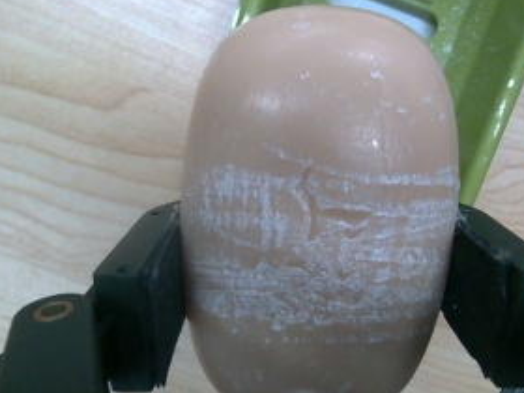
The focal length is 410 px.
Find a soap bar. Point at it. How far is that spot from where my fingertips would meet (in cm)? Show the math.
Where the fingertips would meet: pixel (319, 240), depth ≈ 11.2 cm
Soap bar: pixel (319, 188), depth ≈ 6.1 cm
Ahead = object depth − fingertip depth = 6.1 − 11.2 = -5.1 cm
Right of the fingertips ≈ -0.4 cm
Down from the fingertips ≈ -1.1 cm
Straight-line distance = √(ahead² + right² + down²) = √((-5.1)² + (-0.4)² + (-1.1)²) = 5.2 cm
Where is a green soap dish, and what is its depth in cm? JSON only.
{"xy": [491, 25], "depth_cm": 14.0}
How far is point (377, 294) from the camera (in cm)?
6.6
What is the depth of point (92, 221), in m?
0.16
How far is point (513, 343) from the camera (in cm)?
6.9
